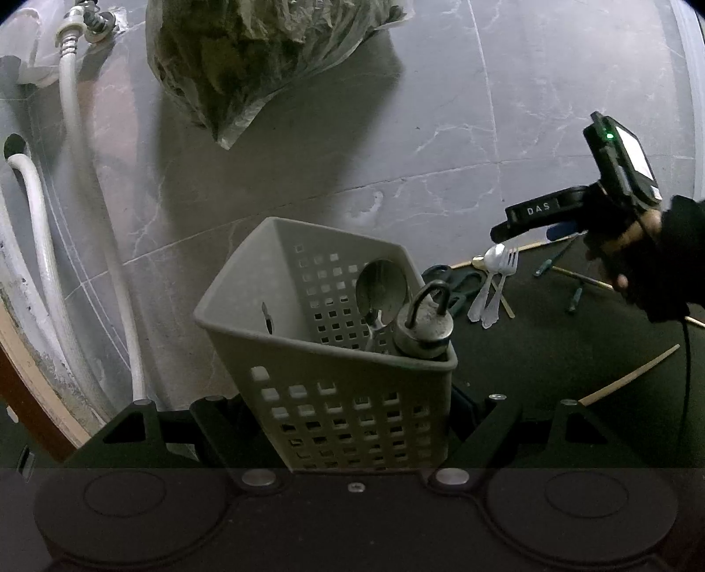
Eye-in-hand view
I want to know how far the surface at x=256, y=106 is from the camera. Give it in centimetres. 23.5 centimeters.
More than 14 centimeters between the camera and the surface at x=246, y=148? Yes or no? Yes.
Say the depth of the surface at x=84, y=247. Give it in centimetres. 33.1 centimeters.
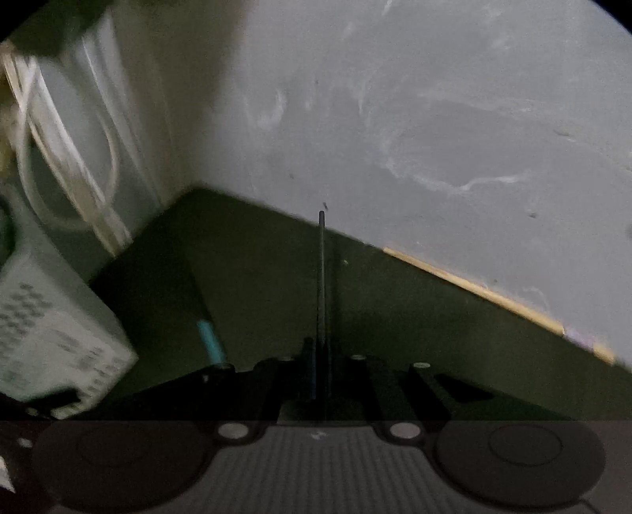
I want to know how far the surface at x=70, y=211 is from the camera. Give it in centimetres. 42.7 centimeters.
More than 10 centimeters between the camera and the surface at x=449, y=310? Yes or no? Yes.
Say the depth of the surface at x=390, y=70. Give it in centimetres. 13.6 centimeters.
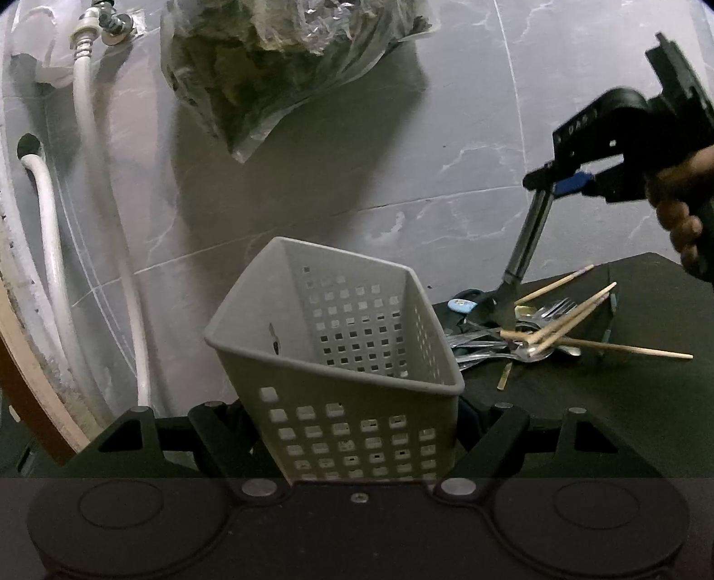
I want to know how far the surface at x=334, y=105 is from the camera. Give it in centimetres. 33.7 centimeters.
More than 17 centimeters between the camera and the surface at x=428, y=132? Yes or no? Yes.
Say the depth of the surface at x=446, y=45. Give it in centimetres. 31.7 centimeters.
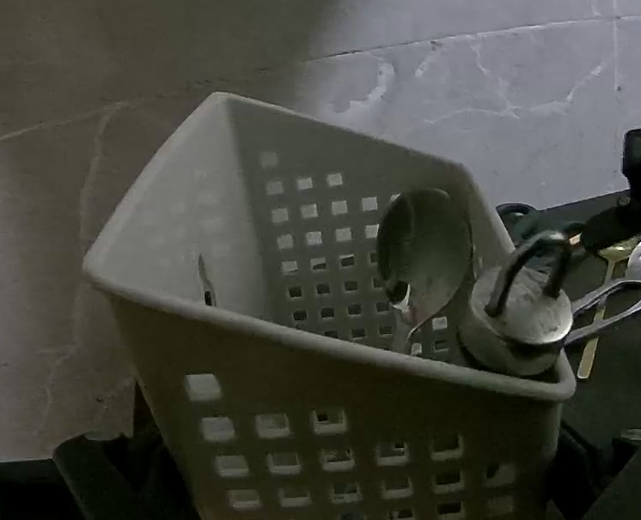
I want to know how far the surface at x=17, y=353 is from the camera. Give it in centimetres. 43.5 centimeters.
More than 19 centimeters between the camera and the surface at x=94, y=84? Yes or no? Yes.
Say the depth of the surface at x=217, y=75. Give it in centimetres. 38.1 centimeters.
